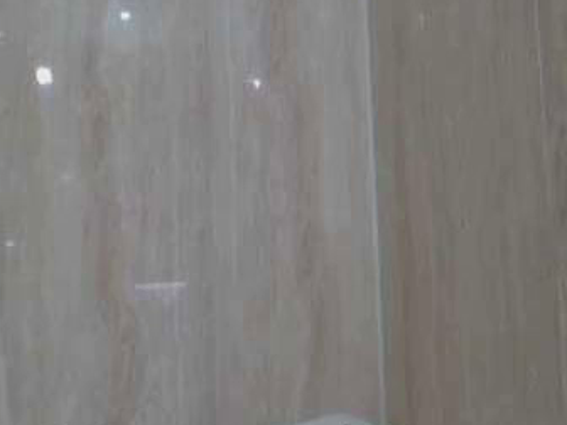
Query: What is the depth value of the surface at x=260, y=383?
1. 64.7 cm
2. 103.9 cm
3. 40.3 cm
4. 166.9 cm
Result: 3
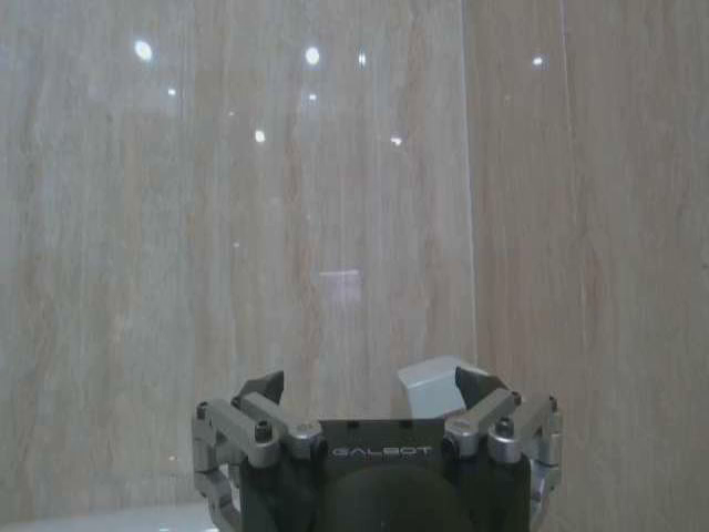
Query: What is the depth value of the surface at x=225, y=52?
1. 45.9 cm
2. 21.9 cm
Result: 1
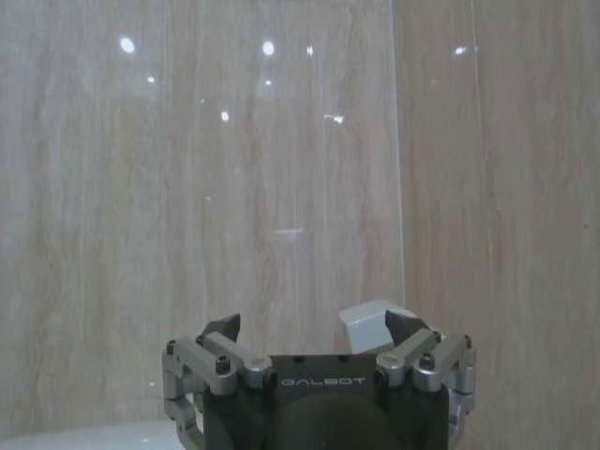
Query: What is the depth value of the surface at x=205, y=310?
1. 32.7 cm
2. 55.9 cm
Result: 2
